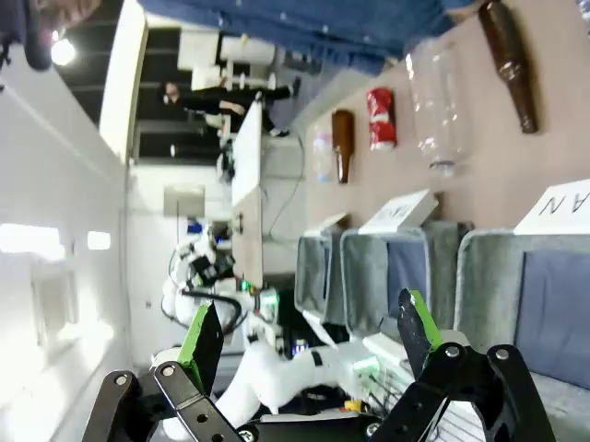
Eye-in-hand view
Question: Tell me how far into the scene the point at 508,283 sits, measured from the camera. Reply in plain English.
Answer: Looking through the camera, the point at 508,283 is about 0.383 m away.

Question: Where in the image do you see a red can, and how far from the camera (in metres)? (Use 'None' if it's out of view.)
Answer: 381,119, 0.676 m

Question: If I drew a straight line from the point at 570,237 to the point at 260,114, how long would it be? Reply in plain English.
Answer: Taking depth into account, the point at 570,237 and the point at 260,114 are 2.051 m apart.

